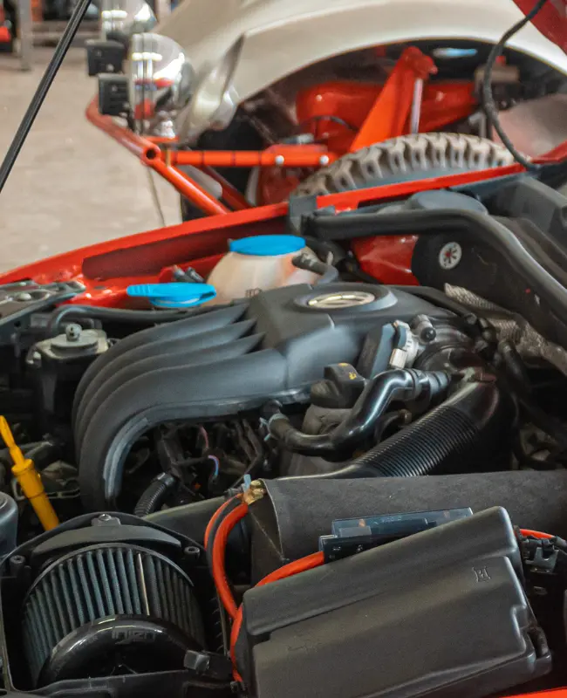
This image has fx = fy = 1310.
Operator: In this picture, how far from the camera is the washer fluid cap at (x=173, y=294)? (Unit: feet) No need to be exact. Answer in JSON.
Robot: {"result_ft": 7}
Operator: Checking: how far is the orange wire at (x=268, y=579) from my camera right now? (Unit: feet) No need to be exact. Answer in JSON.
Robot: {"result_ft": 4}
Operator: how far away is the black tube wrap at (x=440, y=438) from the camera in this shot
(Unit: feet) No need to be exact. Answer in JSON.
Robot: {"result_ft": 5}
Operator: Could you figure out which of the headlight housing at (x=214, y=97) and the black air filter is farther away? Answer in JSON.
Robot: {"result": "headlight housing"}
